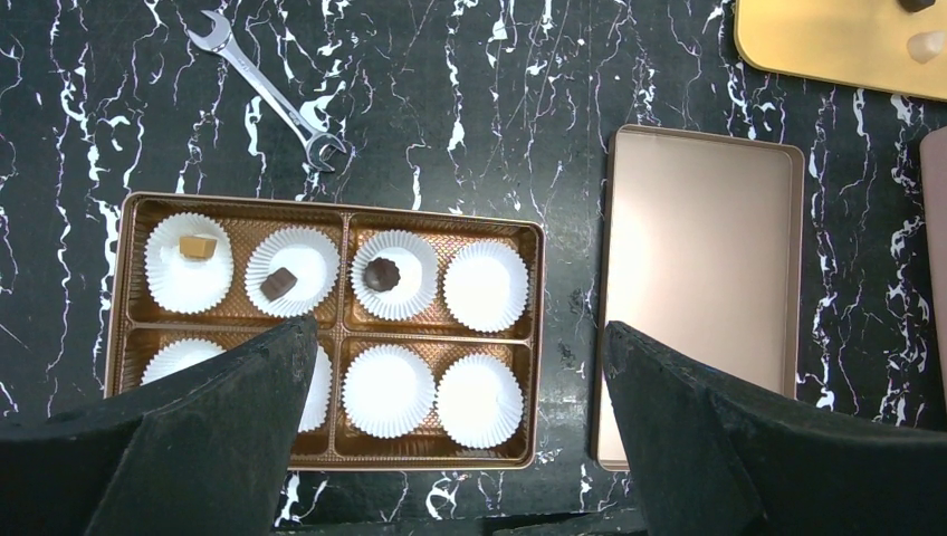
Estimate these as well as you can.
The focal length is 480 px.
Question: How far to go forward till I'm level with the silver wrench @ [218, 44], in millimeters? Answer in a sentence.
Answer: In the pointing direction, the distance still to close between the jaws and the silver wrench @ [218, 44] is 332 mm.

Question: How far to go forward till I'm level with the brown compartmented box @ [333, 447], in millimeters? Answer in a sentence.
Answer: In the pointing direction, the distance still to close between the jaws and the brown compartmented box @ [333, 447] is 51 mm.

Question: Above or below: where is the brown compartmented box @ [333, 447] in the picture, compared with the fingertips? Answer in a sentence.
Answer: In the picture, the brown compartmented box @ [333, 447] is below the fingertips.

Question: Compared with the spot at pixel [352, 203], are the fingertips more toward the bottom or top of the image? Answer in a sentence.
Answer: The fingertips are nearer the bottom of the image than the spot at pixel [352, 203].

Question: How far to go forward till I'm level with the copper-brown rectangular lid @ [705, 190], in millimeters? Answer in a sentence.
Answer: In the pointing direction, the distance still to close between the jaws and the copper-brown rectangular lid @ [705, 190] is 283 mm.

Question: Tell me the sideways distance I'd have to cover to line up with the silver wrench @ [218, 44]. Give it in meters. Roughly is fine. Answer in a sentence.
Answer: The left/right displacement of the silver wrench @ [218, 44] relative to the tool tip is 0.21 m to the left.

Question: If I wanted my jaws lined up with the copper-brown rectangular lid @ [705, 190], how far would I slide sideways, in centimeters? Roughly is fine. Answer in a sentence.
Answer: The left/right displacement of the copper-brown rectangular lid @ [705, 190] relative to the tool tip is 24 cm to the right.

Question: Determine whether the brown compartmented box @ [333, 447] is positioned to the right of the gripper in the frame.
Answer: nope

